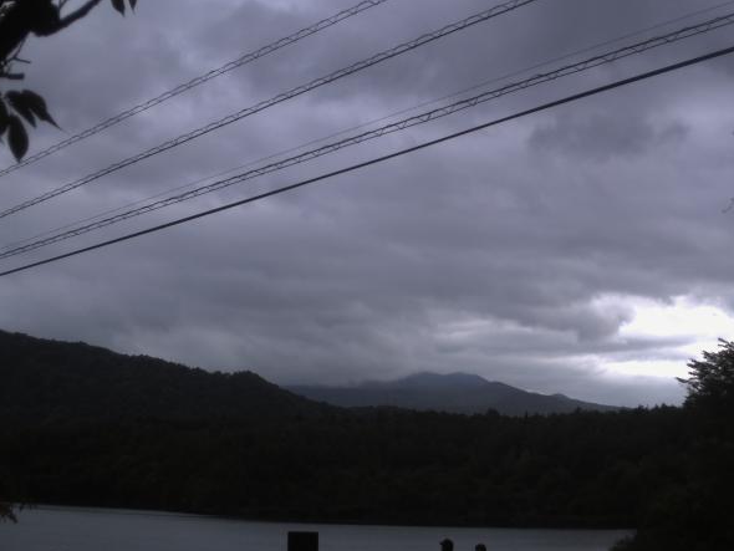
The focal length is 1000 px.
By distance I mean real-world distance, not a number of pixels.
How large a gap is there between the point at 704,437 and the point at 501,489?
4274 centimetres

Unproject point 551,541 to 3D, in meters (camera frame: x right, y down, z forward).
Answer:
(10.44, 15.04, 56.19)

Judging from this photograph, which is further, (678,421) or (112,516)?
(112,516)

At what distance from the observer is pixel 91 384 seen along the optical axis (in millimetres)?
66644

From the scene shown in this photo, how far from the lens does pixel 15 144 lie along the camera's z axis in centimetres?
381

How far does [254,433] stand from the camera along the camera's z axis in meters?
74.3

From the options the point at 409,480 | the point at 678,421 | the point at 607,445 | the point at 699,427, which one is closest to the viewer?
the point at 699,427

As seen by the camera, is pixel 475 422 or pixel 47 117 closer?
pixel 47 117

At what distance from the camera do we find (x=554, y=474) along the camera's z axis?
201 feet

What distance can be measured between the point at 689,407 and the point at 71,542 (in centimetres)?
3635

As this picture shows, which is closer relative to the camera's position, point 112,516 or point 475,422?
point 112,516

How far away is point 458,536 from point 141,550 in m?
21.0

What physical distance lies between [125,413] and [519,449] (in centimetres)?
2675

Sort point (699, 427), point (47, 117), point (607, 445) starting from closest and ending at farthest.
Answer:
point (47, 117)
point (699, 427)
point (607, 445)

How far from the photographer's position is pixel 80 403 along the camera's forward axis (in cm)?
6458

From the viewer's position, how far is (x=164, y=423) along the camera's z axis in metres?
67.7

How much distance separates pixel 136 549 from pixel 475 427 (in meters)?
33.3

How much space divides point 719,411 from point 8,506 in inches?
638

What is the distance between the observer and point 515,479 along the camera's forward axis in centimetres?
6501

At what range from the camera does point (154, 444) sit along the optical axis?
6578 cm

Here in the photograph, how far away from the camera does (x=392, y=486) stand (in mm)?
70475

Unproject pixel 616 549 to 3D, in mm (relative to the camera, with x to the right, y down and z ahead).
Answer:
(8358, 9171, 33309)

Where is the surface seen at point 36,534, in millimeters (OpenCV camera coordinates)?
(-18355, 14382, 55607)
